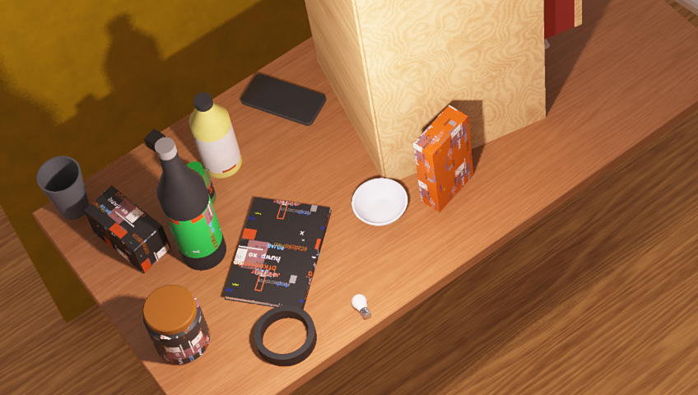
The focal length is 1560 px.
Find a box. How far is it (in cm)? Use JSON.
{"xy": [127, 229], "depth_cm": 251.4}
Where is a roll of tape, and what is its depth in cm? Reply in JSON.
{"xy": [279, 315], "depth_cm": 246.2}
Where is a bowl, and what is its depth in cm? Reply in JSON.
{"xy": [379, 202], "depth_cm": 256.8}
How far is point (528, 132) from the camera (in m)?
2.614
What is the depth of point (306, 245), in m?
2.528
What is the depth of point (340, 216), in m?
2.566
